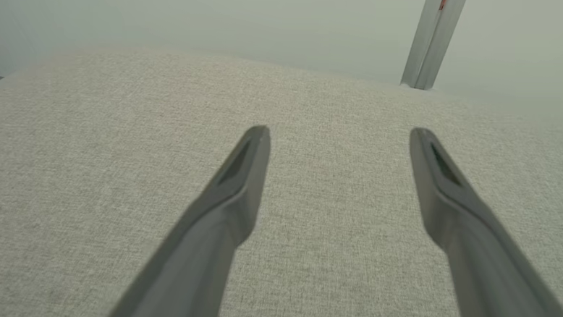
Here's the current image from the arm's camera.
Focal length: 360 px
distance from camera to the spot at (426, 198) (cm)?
~8.4 cm
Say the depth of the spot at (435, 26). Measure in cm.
~65.8 cm
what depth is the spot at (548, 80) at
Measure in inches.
~26.8 in
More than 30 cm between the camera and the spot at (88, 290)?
no
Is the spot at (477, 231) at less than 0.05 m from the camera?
no
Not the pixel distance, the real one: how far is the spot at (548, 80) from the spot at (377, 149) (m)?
~0.639 m
